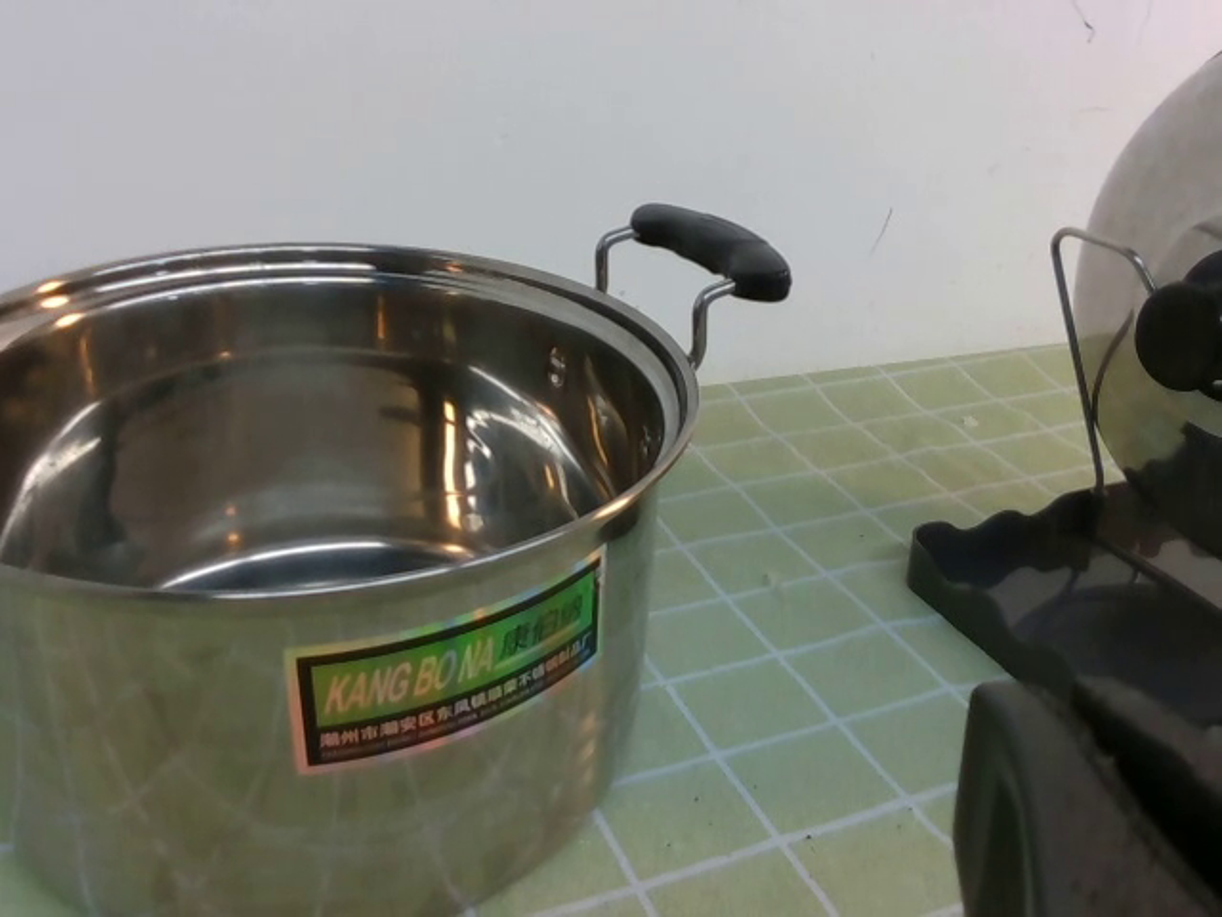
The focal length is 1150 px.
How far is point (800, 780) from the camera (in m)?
0.396
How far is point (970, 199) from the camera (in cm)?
68.5
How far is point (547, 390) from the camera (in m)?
0.439
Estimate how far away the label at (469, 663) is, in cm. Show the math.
Actual span ≈ 8.6 cm
Endpoints: (292, 720), (598, 623)
Span in the image = sqrt((598 - 292)^2 + (720 - 623)^2) = 321 px
Depth = focal length * actual span / span in the image = 1150 * 8.6 / 321 = 30.8 cm
